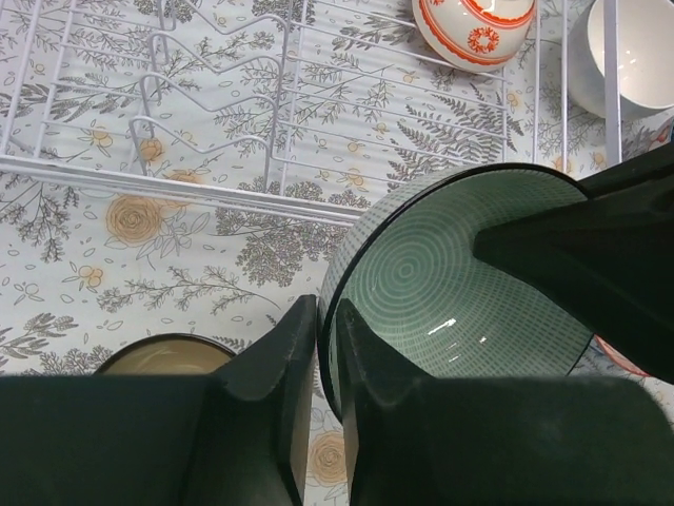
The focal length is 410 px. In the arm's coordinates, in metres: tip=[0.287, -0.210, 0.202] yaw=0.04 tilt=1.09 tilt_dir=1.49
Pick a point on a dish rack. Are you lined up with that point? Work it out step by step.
Dish rack: pixel (314, 63)
Spot straight below the gripper: (325, 306)
Offset right in the image ≈ 0.026 m, after correcting for the viewing angle (in raw pixels, the point is left of the landing spot)
Offset up in the image ≈ 0.224 m
Image right, in the arm's axes = (cos(yaw), sin(yaw)) = (cos(0.04), sin(0.04)) = (0.999, 0.040)
Image up, in the arm's axes = (-sin(yaw), cos(yaw)) = (-0.040, 0.999)
Move = offset right * image right + offset up * image up = 0.026 * (0.999, 0.040) + 0.224 * (-0.040, 0.999) = (0.017, 0.225) m
Target = tip + move = (0.287, -0.210) + (0.017, 0.225) = (0.304, 0.015) m
Length of the move = sqrt(0.017^2 + 0.225^2) = 0.226 m
Lined up (within 0.02 m)? 0.226 >= 0.02, so no
